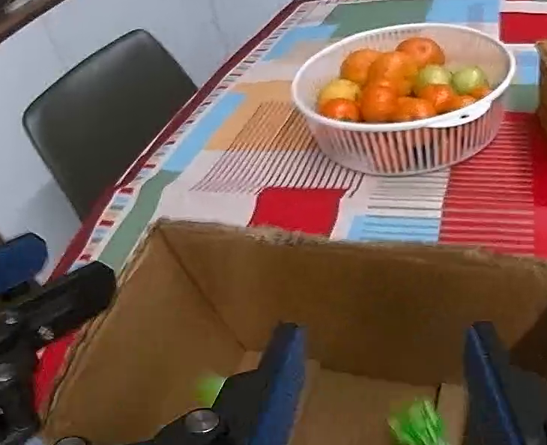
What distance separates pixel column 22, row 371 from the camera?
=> About 11.5 centimetres from the camera.
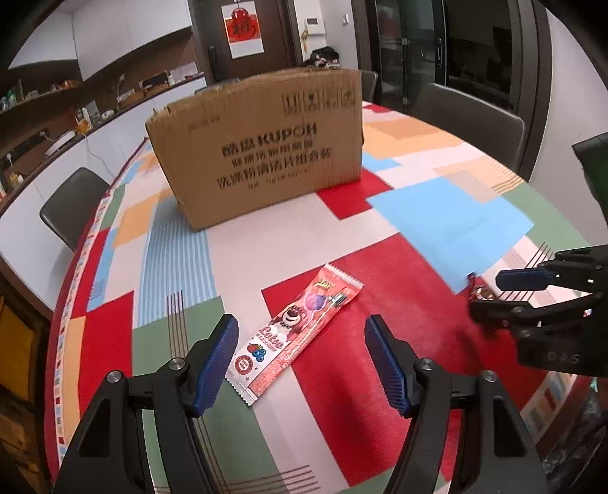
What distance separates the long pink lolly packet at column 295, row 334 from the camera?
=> About 16.3 centimetres from the camera.
